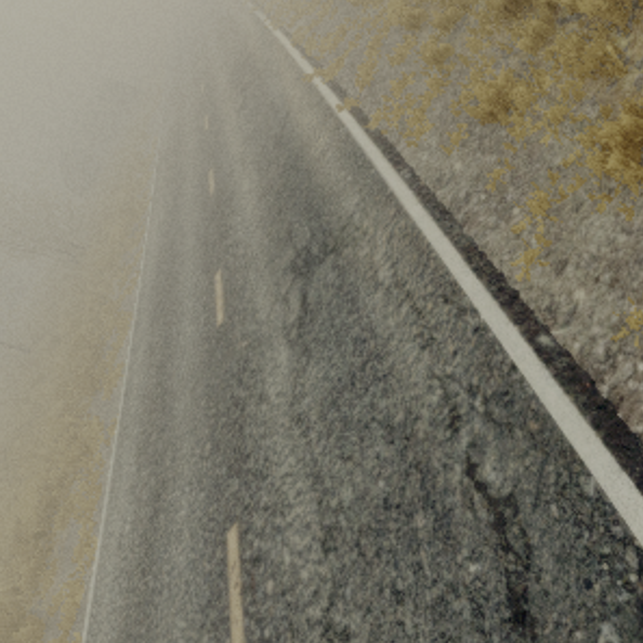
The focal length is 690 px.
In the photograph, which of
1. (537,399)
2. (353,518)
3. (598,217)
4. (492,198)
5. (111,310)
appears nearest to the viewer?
(537,399)

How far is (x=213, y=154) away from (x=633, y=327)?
15.7m

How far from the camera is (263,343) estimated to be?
961cm

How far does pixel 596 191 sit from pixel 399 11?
22.3ft

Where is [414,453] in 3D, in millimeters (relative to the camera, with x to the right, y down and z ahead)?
(779, 1012, 5825)

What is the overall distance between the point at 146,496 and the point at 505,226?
22.9ft

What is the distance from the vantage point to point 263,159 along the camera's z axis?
14.1 metres

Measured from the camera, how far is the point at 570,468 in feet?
14.4

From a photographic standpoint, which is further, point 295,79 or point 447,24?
point 295,79

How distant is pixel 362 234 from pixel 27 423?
708 inches

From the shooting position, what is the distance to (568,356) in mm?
4907

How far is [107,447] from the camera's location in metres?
15.2

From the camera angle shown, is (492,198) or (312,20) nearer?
(492,198)

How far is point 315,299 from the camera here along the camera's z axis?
28.9 ft

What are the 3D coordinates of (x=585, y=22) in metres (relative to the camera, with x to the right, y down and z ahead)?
(2.70, -3.06, 6.40)

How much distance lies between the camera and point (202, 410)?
1047 cm

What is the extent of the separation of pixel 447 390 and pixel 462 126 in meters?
3.53

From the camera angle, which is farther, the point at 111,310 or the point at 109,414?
the point at 111,310

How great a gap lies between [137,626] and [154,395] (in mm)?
4436

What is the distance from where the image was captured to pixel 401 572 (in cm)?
539

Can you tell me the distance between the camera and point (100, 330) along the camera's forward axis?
21.8m

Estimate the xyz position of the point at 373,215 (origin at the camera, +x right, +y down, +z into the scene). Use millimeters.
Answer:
(646, -1319, 8511)

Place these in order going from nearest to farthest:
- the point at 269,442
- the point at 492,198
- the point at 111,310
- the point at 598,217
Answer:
1. the point at 598,217
2. the point at 492,198
3. the point at 269,442
4. the point at 111,310
